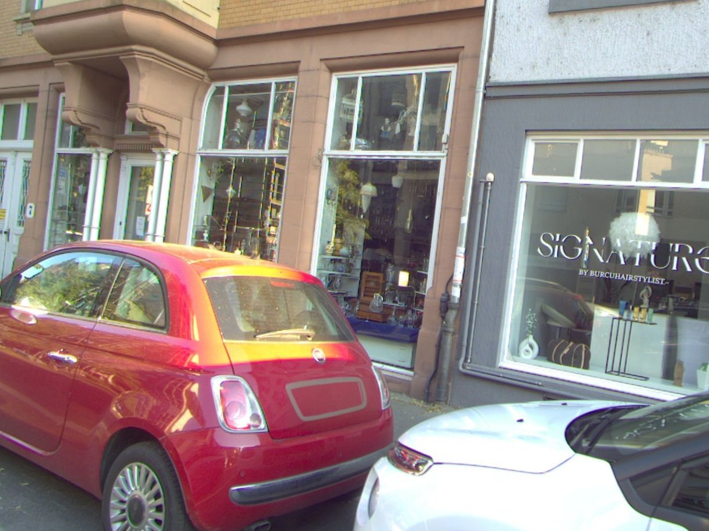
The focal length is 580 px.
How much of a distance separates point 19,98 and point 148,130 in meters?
5.44

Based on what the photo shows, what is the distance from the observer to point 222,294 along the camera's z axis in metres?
3.12

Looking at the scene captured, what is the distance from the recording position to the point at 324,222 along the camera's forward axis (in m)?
8.10

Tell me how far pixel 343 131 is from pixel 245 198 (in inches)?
311

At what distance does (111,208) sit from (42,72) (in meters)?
3.68

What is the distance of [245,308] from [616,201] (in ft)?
25.1

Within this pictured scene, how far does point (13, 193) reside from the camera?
12919 millimetres

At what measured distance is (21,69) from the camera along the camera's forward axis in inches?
488

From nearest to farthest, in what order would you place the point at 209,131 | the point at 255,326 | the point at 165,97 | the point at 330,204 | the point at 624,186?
the point at 255,326 → the point at 624,186 → the point at 330,204 → the point at 165,97 → the point at 209,131

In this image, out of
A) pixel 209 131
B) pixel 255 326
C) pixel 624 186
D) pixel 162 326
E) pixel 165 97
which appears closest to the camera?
pixel 255 326

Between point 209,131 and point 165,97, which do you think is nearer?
point 165,97

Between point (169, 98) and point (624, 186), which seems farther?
point (169, 98)

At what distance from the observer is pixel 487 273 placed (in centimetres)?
627

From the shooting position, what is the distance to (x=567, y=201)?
8.17 metres

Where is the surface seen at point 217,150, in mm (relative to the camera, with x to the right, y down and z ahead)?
(-2046, -1693, 9205)

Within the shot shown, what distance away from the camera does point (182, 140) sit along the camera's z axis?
928 cm

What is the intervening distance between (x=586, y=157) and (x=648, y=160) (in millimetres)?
627

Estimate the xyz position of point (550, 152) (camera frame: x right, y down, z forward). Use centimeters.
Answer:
(219, -122, 623)

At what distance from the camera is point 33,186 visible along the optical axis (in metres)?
11.9

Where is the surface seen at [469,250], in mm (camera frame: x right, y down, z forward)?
(1300, -164, 6392)

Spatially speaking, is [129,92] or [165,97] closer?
[165,97]

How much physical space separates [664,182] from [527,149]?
4.93 ft

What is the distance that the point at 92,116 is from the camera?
9.94 metres
